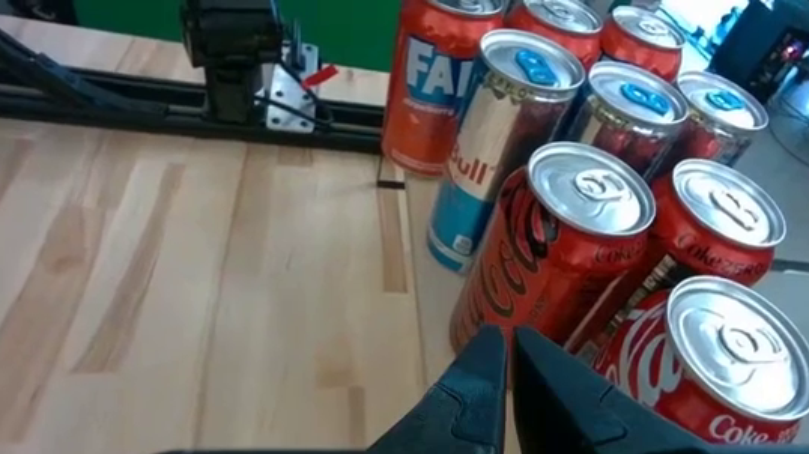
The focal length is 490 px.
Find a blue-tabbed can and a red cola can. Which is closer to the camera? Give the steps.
Blue-tabbed can: pixel (528, 72), depth ~ 21.9 cm
Red cola can: pixel (566, 241), depth ~ 18.0 cm
Comparison: 18.0 < 21.9
Closer to the camera: red cola can
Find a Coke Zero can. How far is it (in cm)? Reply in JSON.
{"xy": [719, 224], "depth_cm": 20.1}
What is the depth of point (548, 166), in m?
0.197
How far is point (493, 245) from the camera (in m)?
0.207
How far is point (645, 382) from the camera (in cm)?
15.8
